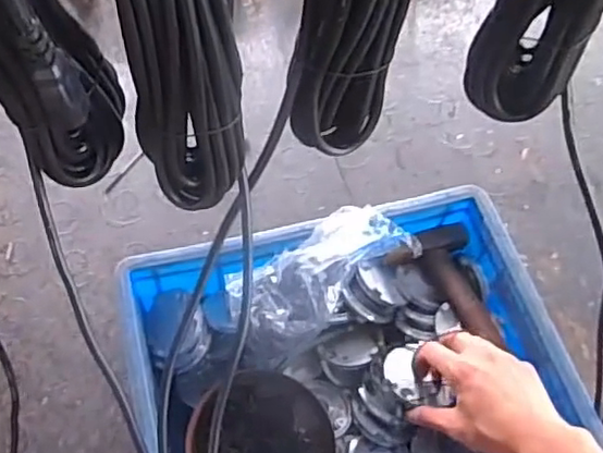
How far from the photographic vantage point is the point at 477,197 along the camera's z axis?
72.0 centimetres

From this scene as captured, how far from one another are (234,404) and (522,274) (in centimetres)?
31.9

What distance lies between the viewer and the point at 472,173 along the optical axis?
3.038 feet

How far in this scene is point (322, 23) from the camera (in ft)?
1.31

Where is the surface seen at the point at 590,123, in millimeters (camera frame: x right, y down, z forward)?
(392, -139, 969)

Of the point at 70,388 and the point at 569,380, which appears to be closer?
the point at 569,380

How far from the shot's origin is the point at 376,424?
0.70 m

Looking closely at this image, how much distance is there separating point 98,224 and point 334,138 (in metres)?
0.46

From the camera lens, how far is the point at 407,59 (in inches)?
40.21

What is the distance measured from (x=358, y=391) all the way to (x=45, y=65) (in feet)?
1.68

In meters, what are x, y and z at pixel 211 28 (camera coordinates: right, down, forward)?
(-0.049, -0.104, 0.347)

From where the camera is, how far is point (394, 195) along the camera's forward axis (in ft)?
2.92

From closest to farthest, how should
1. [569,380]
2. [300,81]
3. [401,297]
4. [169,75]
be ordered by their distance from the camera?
[169,75]
[300,81]
[569,380]
[401,297]

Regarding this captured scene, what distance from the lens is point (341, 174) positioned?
892mm

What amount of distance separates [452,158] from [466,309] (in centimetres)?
29.8

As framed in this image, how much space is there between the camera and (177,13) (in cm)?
32.8

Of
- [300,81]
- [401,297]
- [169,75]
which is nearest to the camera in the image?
[169,75]

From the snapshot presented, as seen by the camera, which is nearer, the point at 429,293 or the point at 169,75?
the point at 169,75

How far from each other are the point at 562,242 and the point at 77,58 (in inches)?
27.35

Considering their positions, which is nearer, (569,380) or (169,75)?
(169,75)

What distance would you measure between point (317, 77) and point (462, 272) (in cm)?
37.6

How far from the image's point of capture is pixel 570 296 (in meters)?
0.84

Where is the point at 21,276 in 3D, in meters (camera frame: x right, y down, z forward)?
(-0.359, 0.063, 0.793)
